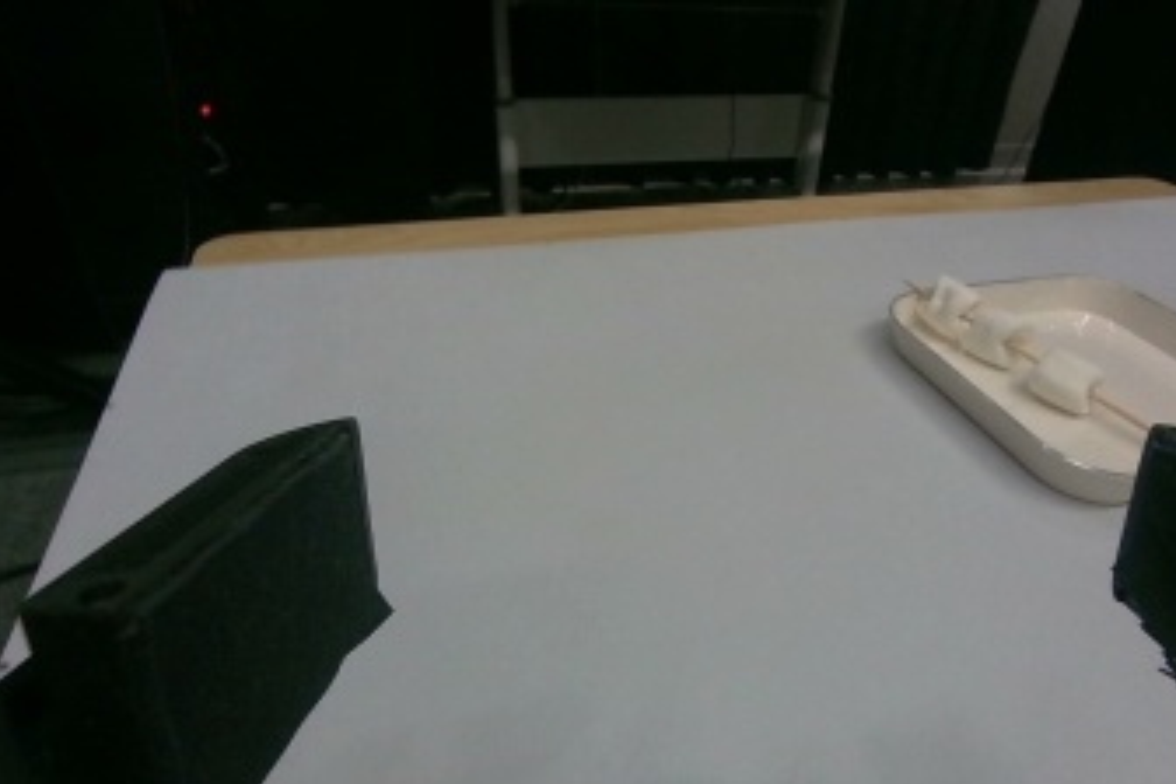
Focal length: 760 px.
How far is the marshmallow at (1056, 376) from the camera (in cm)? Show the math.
True size ≈ 2.4 cm
Edge pixels: (1037, 367), (1090, 393)
Size in pixels = √((1090 − 1037)² + (393 − 367)²) = 59 px
Depth = focal length × true size ÷ size in pixels = 760 × 2.4 ÷ 59 = 30.9 cm
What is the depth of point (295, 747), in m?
0.189
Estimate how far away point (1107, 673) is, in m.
0.222
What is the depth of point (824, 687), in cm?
21.2
